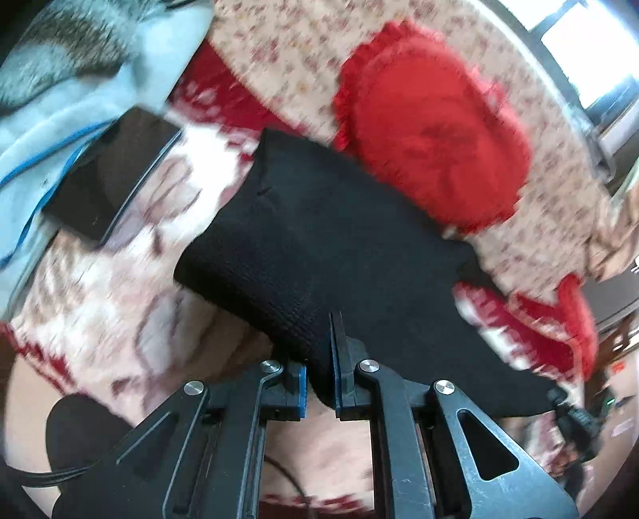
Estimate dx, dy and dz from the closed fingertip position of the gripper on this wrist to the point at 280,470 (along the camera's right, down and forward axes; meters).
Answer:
(-0.026, 0.121, 0.001)

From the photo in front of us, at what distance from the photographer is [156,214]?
16.1 cm

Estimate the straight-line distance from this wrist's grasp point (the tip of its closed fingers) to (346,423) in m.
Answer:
0.10

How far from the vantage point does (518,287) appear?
0.56m

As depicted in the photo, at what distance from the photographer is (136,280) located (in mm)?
135

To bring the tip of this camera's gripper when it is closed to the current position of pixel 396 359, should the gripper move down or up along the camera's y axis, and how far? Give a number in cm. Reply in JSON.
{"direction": "down", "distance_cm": 4.7}

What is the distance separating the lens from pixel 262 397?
0.07m

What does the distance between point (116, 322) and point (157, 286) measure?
4.1cm

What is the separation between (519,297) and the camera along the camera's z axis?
539 millimetres

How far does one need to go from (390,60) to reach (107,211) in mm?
412

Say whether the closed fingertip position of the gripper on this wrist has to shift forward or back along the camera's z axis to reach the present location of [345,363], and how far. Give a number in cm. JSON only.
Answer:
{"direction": "back", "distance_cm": 5.0}

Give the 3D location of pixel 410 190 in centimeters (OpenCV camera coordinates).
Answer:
(16.4, -12.4, 39.8)

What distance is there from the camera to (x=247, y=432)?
1.97 inches

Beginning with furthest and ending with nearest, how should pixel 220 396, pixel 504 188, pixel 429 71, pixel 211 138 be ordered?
pixel 504 188 > pixel 429 71 > pixel 211 138 > pixel 220 396

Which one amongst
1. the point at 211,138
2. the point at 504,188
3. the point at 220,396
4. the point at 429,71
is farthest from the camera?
the point at 504,188

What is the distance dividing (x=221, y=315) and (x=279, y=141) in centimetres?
20.3

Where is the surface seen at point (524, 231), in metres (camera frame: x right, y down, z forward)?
(0.571, -0.080, 0.493)

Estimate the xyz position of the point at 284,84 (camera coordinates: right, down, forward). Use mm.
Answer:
(-63, -342, 385)

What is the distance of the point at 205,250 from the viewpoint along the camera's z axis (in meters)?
0.11

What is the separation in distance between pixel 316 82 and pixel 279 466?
55.5 cm

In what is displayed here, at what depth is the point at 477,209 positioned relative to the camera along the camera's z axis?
39.2 cm

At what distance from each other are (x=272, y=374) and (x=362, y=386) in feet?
0.10

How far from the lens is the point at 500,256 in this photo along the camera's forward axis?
1.710ft

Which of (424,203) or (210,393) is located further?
(424,203)

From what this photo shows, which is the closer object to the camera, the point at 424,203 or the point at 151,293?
the point at 151,293

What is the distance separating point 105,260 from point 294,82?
1.457 feet

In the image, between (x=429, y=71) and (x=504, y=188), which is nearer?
(x=429, y=71)
